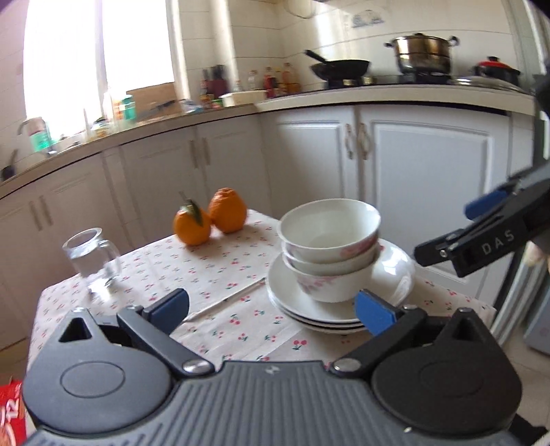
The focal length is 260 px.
A string stretched from point (307, 184) to point (239, 154) would measure 40cm.
Relative to the camera, point (304, 169) sits at a depth of 120cm.
The depth of point (144, 337) is 7cm.
Of point (302, 88) and point (307, 184), the camera is closer to point (307, 184).
The real-world distance between point (144, 337) and point (304, 169) is approximately 119cm.
Straight-line distance, point (244, 143) to point (302, 88): 68cm.
In this image, the depth of point (112, 62) is roughly 116cm.
From the viewpoint of this photo, point (244, 143) is 131cm away.
